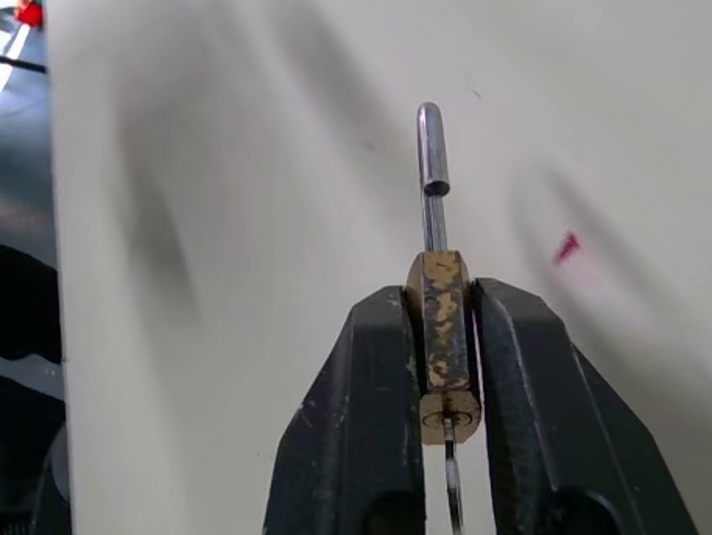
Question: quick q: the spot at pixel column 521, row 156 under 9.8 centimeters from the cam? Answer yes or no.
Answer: No

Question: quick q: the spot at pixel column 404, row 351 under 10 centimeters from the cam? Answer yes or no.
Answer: Yes

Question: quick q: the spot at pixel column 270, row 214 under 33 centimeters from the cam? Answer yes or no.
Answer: Yes

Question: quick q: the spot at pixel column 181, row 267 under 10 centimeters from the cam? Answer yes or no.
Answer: No

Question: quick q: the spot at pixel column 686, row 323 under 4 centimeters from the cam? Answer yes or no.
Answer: No

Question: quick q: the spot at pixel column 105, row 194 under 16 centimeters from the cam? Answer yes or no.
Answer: No

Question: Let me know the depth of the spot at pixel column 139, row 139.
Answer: Seen from the camera, the spot at pixel column 139, row 139 lies at a depth of 22.6 centimeters.

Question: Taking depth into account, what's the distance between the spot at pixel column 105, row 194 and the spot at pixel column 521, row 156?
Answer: Taking depth into account, the spot at pixel column 105, row 194 and the spot at pixel column 521, row 156 are 16.0 centimeters apart.

